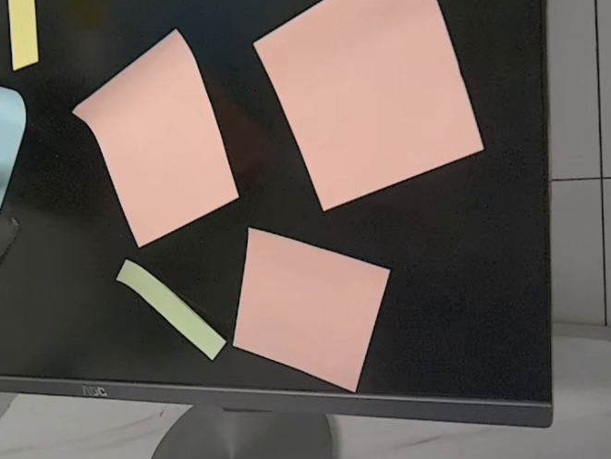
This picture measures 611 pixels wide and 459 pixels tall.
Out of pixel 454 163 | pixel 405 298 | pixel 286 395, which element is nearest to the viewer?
pixel 454 163

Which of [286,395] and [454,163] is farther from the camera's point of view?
[286,395]

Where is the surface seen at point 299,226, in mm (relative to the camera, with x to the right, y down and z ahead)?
(-5, 0, 325)

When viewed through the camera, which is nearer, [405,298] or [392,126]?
[392,126]

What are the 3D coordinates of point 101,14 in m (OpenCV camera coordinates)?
(-0.099, -0.093, 0.305)

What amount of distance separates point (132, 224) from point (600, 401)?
1.351 ft

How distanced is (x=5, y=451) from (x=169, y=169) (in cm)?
57.6

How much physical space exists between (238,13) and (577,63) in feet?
1.009

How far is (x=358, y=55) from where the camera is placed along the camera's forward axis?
278 mm

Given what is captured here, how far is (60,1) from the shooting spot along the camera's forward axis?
308 mm

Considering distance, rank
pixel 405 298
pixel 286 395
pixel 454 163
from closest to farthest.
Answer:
pixel 454 163, pixel 405 298, pixel 286 395

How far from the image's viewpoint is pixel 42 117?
0.342 m

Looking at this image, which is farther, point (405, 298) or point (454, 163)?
point (405, 298)

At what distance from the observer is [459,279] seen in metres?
0.309

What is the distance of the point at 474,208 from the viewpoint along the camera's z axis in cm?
29.1

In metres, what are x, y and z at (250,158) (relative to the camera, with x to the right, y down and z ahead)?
(-0.029, -0.031, 0.316)

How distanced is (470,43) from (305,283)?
0.139 metres

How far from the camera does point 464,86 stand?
27.0 centimetres

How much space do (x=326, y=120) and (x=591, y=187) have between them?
0.330m

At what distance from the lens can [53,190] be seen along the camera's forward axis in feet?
1.193

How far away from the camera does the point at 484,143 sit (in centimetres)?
27.7

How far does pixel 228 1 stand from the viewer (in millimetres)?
284

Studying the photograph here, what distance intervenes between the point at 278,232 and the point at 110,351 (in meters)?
0.165
